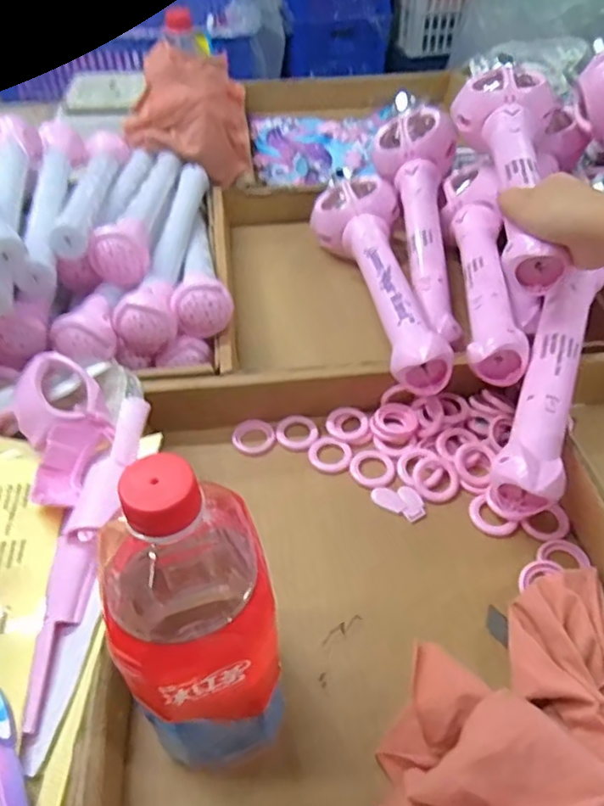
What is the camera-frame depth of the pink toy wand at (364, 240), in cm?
61.7
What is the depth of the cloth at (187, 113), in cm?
75.2
